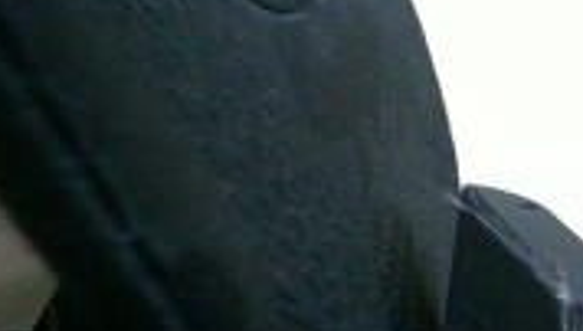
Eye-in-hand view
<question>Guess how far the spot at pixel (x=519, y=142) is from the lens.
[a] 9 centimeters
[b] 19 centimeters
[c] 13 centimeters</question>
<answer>[b] 19 centimeters</answer>
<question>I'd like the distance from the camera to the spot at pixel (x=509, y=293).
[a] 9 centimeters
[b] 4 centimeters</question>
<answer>[a] 9 centimeters</answer>
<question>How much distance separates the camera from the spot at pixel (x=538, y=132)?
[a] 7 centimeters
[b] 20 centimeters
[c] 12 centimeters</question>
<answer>[b] 20 centimeters</answer>
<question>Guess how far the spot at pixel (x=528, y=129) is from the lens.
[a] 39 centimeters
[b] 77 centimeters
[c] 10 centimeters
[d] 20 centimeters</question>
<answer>[d] 20 centimeters</answer>
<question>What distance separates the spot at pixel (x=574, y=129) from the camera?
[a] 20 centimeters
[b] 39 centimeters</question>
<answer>[a] 20 centimeters</answer>
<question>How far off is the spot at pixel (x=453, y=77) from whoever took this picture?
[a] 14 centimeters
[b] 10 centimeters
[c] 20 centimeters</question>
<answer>[c] 20 centimeters</answer>
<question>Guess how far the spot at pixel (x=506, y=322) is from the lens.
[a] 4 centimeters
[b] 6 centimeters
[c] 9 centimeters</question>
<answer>[c] 9 centimeters</answer>
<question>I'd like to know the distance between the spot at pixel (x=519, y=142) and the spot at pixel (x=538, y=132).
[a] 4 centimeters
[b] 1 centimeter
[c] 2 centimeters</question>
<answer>[b] 1 centimeter</answer>
